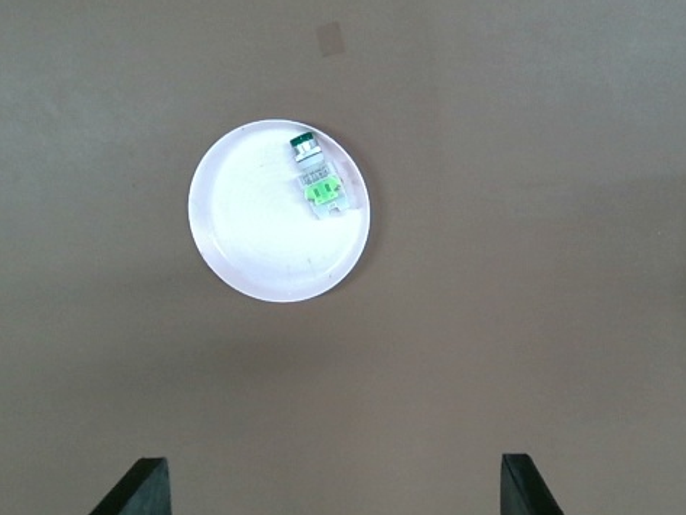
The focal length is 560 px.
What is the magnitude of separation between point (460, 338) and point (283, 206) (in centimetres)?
23.2

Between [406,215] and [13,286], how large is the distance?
443 millimetres

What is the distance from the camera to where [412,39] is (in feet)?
1.766

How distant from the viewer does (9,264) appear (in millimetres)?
637

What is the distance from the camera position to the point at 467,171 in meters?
0.557

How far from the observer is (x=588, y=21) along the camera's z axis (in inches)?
20.30

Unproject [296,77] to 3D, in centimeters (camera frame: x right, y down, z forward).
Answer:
(-4.5, -17.8, 55.9)

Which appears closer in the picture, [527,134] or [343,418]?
[527,134]

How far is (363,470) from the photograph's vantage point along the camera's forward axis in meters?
0.638

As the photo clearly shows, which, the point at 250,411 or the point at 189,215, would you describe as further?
the point at 250,411

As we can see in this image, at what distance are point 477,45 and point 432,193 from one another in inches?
5.84

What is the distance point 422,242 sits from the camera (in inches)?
22.72

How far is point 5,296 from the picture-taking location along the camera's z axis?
2.118ft

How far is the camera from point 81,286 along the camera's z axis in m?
0.632

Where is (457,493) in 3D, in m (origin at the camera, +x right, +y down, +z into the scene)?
(0.130, 0.269, 0.630)

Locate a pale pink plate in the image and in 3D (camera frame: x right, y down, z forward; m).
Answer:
[255,235], at (-0.090, -0.023, 0.594)

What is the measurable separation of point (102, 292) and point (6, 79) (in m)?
0.240

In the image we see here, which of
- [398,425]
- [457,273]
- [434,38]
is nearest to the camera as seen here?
[434,38]
